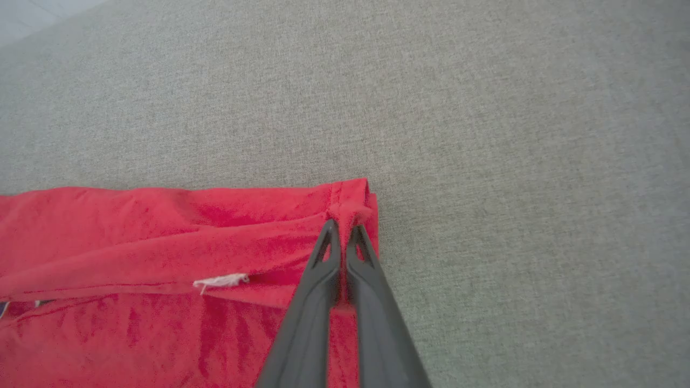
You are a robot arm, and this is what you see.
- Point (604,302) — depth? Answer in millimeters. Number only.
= 122
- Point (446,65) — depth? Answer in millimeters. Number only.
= 166
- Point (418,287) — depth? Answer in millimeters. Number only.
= 135
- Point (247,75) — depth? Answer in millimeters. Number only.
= 188
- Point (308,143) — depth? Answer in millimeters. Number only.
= 163
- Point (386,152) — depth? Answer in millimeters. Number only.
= 154
